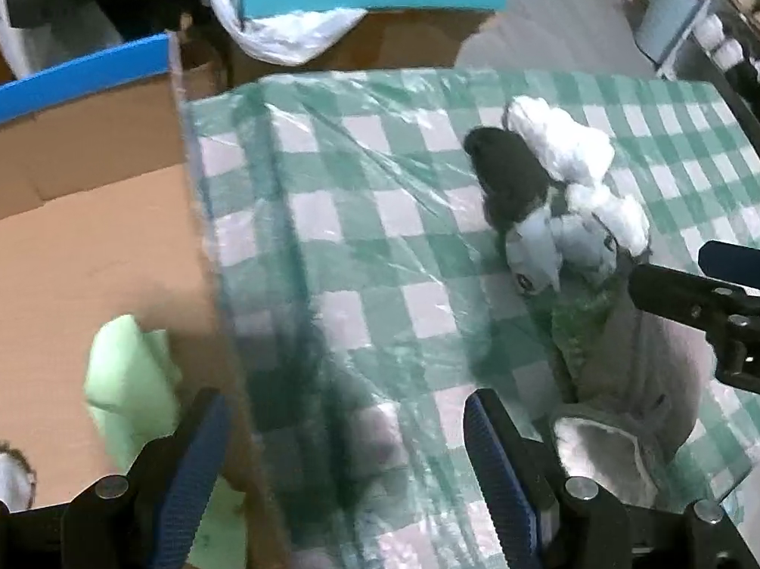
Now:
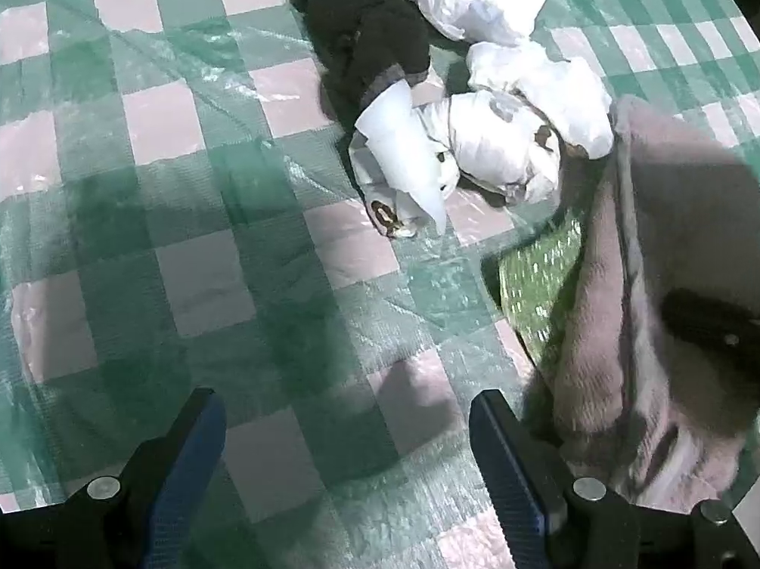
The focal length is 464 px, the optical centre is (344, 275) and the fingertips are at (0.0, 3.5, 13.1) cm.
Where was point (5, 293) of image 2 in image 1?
[311, 296]
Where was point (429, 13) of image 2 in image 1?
[545, 163]
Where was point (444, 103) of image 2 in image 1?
[557, 220]
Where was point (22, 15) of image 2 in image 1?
[294, 119]
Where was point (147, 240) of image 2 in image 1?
[396, 280]
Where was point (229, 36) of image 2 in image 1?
[431, 165]
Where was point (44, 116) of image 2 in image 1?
[326, 194]
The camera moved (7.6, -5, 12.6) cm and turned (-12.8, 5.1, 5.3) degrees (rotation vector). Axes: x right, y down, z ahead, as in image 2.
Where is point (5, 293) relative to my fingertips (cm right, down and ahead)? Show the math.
Same point in image 1: (311, 296)
Lens distortion: too large to triangulate
Estimated depth: about 13.4 cm
Right of the camera: about -12.1 cm
Down from the camera: about 0.7 cm
From the fingertips = (right, down, depth) - fingertips = (-12.1, 0.7, 13.4) - (0.0, 3.5, 13.1) = (-12.1, -2.8, 0.3) cm
Is that point where the fingertips would close? no
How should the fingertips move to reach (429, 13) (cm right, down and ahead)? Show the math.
Same point in image 1: (545, 163)
Lens distortion: too large to triangulate
Estimated depth: about 18.8 cm
Right of the camera: about 3.9 cm
Down from the camera: about -12.2 cm
From the fingertips = (right, down, depth) - fingertips = (3.9, -12.2, 18.8) - (0.0, 3.5, 13.1) = (3.9, -15.7, 5.7) cm
Is that point where the fingertips would close? no
